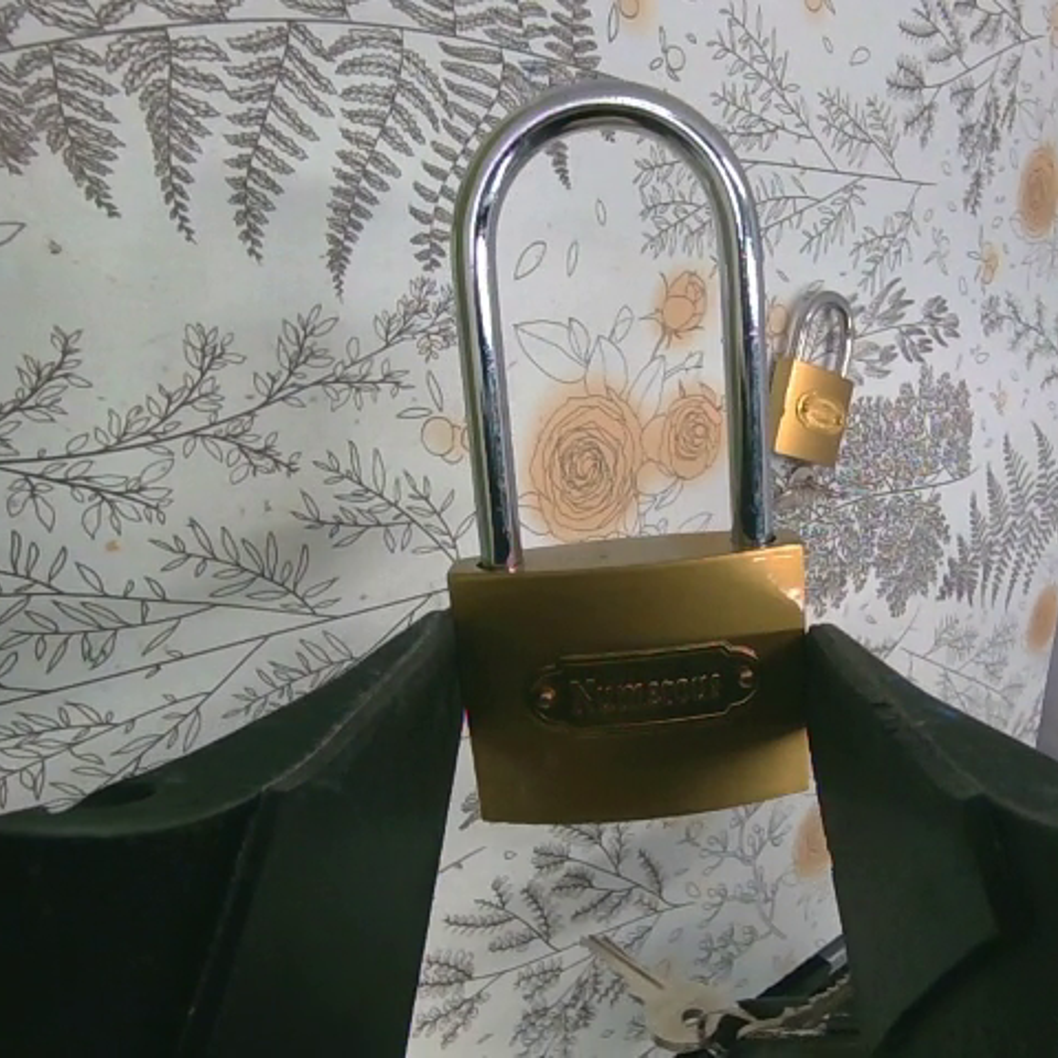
What depth would a depth sensor at the camera report for the key located at <686, 1012>? (Unit: meters) Tell me briefly.
Roughly 0.198 m.
Sanity check: how long is the brass padlock located at <631, 666> really? (Unit: meters) Tell me briefly.
Roughly 0.115 m at its longest.
check: width of the brass padlock located at <631, 666> < 0.06 m?
yes
